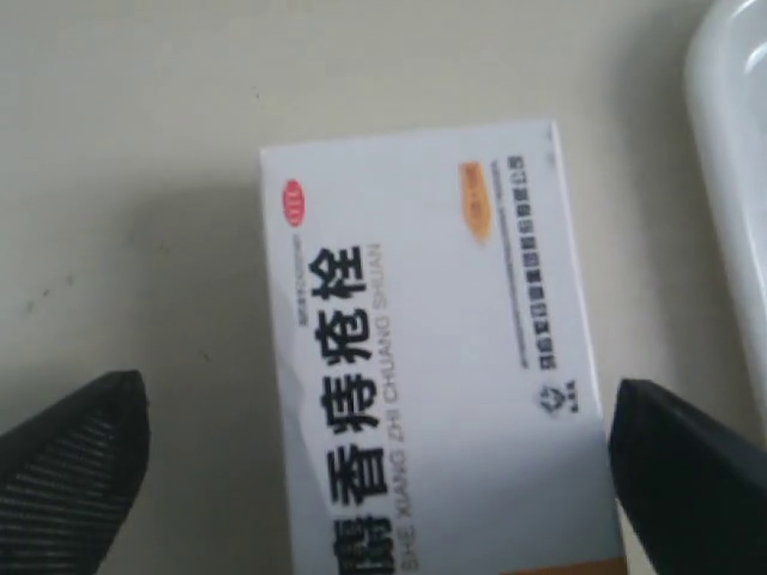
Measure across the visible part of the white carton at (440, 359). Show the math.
Actual size ≈ 5.1 cm
Edge pixels: (278, 374), (591, 346)
Size in pixels = sqrt((591 - 278)^2 + (374 - 346)^2) = 314 px
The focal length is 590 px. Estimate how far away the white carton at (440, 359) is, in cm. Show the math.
Depth = focal length * actual size / size in pixels = 590 * 5.1 / 314 = 9.6 cm
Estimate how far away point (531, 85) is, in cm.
14.5
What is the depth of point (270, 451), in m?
0.134
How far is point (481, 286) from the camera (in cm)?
9.8
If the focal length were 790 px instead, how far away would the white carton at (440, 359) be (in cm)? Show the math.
Depth = focal length * actual size / size in pixels = 790 * 5.1 / 314 = 12.8 cm
